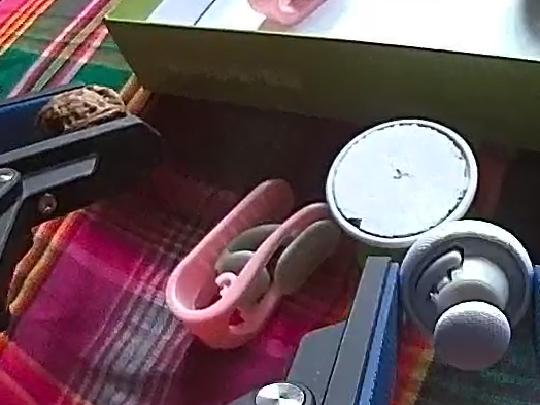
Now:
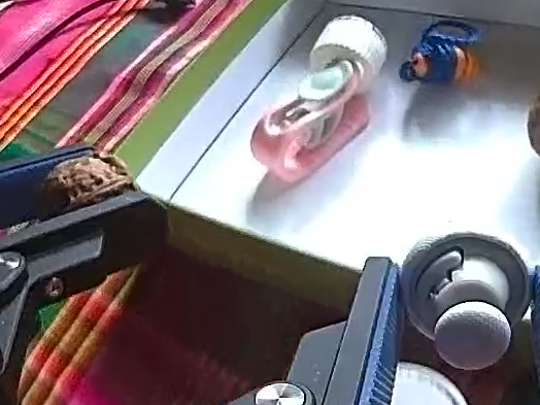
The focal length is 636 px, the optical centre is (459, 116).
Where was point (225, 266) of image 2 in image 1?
[224, 97]
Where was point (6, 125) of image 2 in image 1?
[3, 36]
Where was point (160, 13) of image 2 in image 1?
out of view
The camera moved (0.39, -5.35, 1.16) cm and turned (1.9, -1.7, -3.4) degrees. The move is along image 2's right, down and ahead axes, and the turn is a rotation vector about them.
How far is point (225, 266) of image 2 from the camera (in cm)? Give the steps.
Same point in image 1: (224, 97)
Lens distortion: too large to triangulate
Depth ≈ 19.5 cm
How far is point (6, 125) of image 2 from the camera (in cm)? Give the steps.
Same point in image 1: (3, 36)
Lens distortion: too large to triangulate
Depth ≈ 27.7 cm
